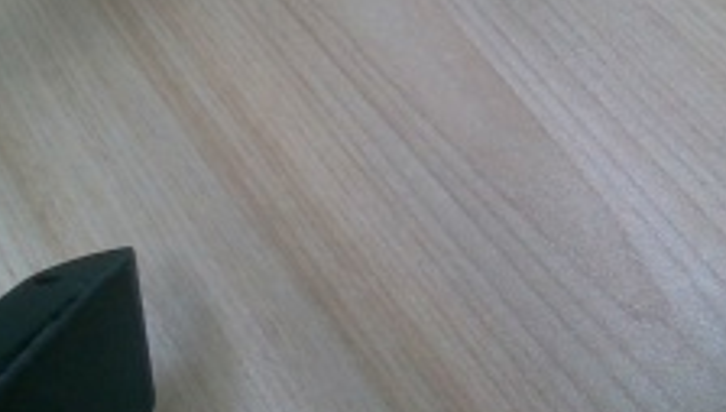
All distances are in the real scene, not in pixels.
The direct distance between point x=59, y=63 and point x=215, y=47 works out to 3 cm.
Point x=409, y=147 sits 11 cm from the camera.
The z-distance from the camera to point x=549, y=11 is 12 cm.
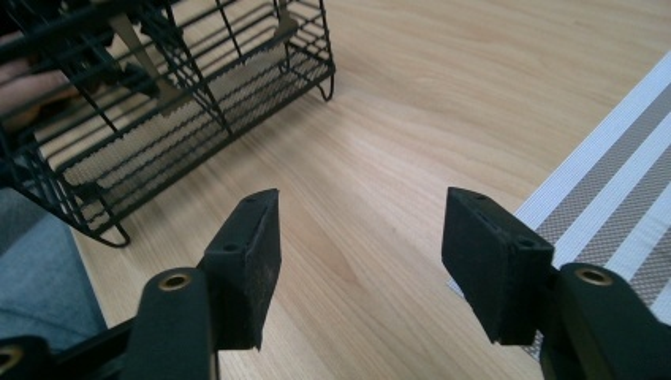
The direct distance between the striped placemat near x=617, y=197 and point x=602, y=100 works out to 8 cm.
The striped placemat near x=617, y=197 sits 19 cm from the camera.
The z-distance from the camera to point x=624, y=358 is 5 cm.
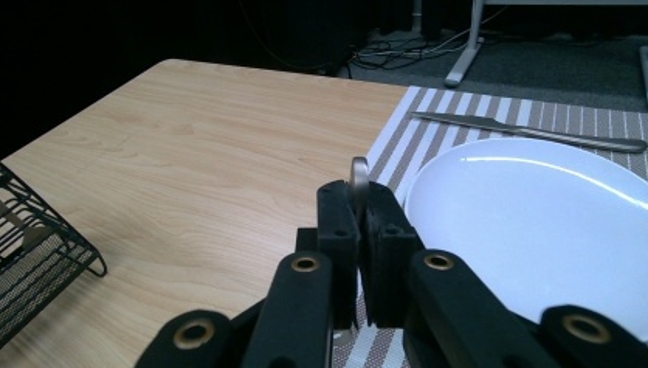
The direct distance between point x=270, y=194 and the plate near x=530, y=224 works out to 24 cm.
The plate near x=530, y=224 sits 28 cm from the camera.
The z-distance from the camera to point x=293, y=22 is 153 cm.
